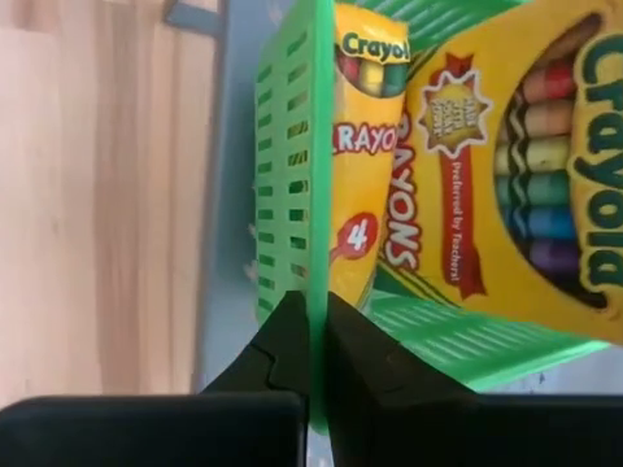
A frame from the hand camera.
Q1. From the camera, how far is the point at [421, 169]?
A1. 7.8 inches

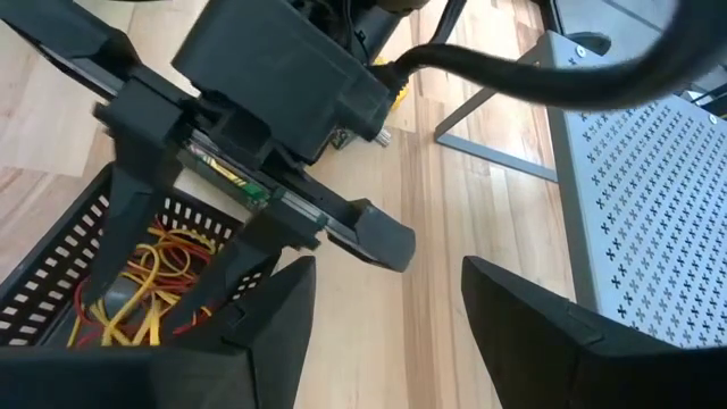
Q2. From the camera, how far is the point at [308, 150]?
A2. 4.6 inches

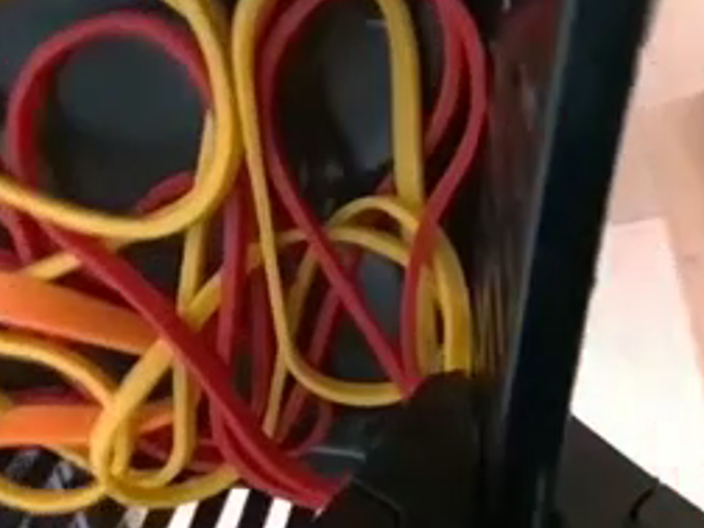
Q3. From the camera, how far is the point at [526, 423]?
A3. 2.7 inches

